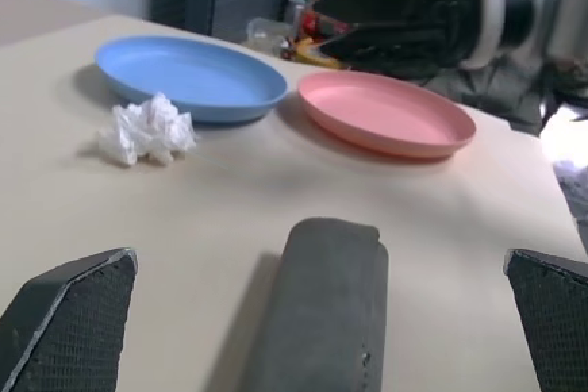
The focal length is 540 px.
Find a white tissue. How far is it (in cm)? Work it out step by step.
Position in the image: (153, 130)
Opposite edges: (99, 146), (191, 121)
Size in the image = √((191 − 99)² + (146 − 121)²) = 95 px
True size ≈ 7.9 cm
Depth = focal length × true size / size in the image = 540 × 7.9 / 95 = 44.9 cm
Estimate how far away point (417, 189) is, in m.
0.47
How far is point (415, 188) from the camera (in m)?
0.47
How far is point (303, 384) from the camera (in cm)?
21.9
